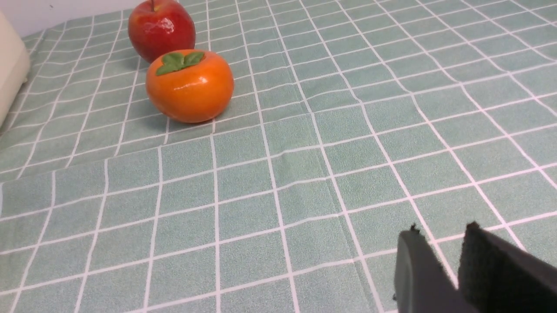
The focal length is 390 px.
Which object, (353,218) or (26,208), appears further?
(26,208)

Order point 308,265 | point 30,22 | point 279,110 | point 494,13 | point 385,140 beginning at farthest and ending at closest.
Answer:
point 30,22
point 494,13
point 279,110
point 385,140
point 308,265

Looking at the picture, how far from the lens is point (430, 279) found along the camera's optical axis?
0.09m

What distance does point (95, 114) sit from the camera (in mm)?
447

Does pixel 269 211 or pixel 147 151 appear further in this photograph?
pixel 147 151

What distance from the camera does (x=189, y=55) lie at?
38.9cm

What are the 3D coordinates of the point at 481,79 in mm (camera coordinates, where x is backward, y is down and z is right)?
(-370, -78, 182)

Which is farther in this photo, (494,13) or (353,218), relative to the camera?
(494,13)

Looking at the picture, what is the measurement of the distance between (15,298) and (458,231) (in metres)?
0.30

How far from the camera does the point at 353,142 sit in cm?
33.6

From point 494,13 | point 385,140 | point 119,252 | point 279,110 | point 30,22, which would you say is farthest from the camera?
point 30,22

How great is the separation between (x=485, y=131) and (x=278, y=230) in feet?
0.61

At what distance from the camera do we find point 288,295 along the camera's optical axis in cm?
24.3

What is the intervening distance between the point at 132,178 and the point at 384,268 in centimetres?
22.8

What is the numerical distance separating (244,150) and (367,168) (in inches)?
4.35

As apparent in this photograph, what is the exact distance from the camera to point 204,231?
29.3 cm

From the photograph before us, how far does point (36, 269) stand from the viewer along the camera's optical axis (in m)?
0.29

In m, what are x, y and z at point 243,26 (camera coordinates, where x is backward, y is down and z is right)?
(-0.562, -0.195, -0.062)

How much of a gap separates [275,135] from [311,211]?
98 millimetres

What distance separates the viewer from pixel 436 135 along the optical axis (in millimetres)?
325

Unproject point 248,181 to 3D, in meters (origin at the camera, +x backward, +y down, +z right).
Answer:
(-0.324, 0.015, -0.032)

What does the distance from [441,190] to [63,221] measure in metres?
0.30

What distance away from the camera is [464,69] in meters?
0.39
